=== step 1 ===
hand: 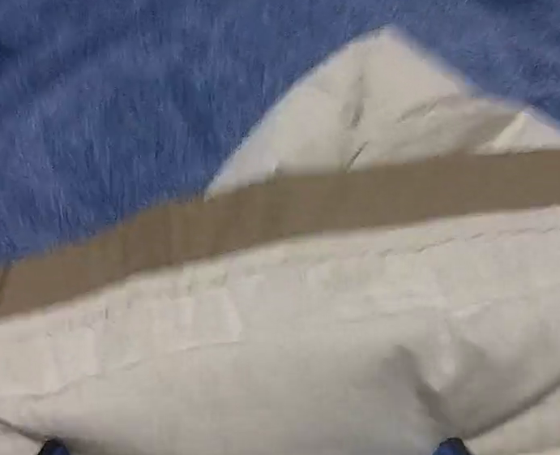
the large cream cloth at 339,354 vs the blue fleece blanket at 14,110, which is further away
the blue fleece blanket

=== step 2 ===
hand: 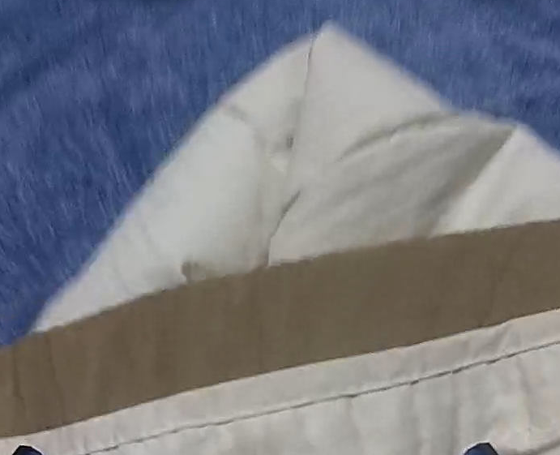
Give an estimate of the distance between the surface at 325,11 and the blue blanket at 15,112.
approx. 22.0 cm

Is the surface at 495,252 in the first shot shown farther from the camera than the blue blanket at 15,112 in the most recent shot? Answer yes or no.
no

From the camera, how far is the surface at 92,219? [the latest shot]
approx. 22.5 cm

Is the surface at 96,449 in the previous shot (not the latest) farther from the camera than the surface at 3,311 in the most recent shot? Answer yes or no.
no

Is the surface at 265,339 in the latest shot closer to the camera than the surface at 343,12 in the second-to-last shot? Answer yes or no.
yes

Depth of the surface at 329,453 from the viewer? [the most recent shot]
approx. 9.5 cm

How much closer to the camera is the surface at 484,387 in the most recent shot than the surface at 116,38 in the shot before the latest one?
27.3 cm

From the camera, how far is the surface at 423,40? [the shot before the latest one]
approx. 36.7 cm

